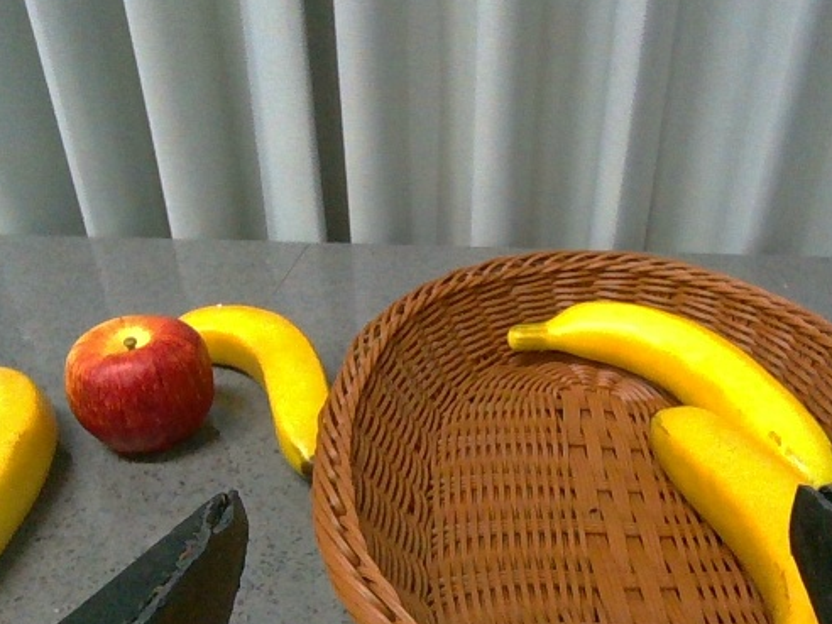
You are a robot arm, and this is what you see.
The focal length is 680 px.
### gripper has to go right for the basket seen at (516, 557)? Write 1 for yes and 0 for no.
1

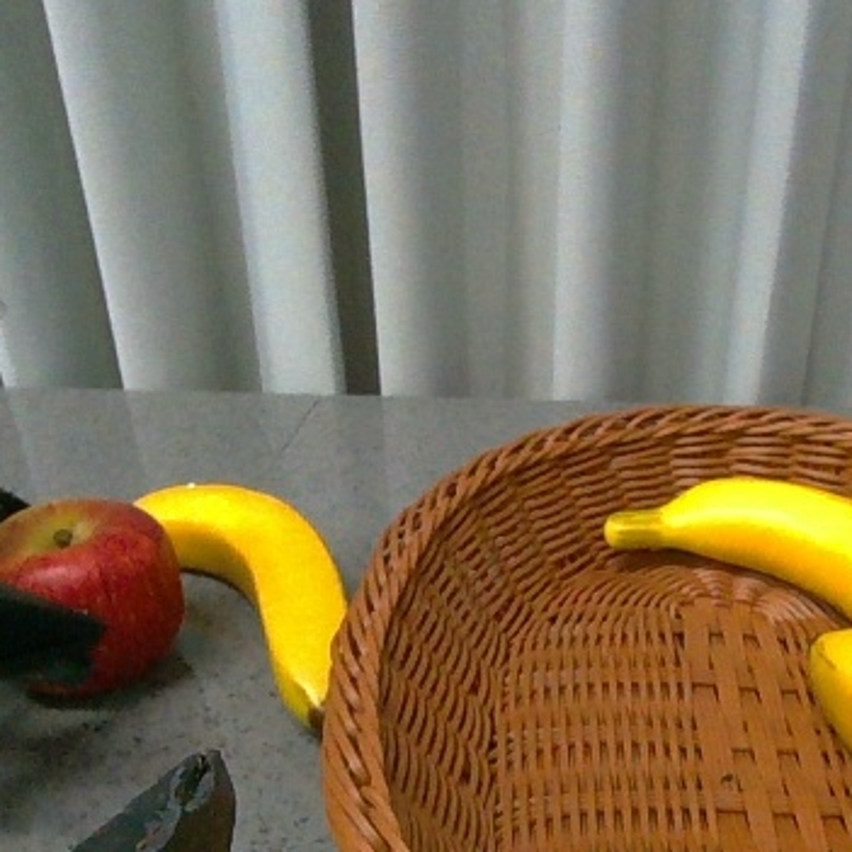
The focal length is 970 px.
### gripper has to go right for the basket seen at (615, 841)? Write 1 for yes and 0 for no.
1

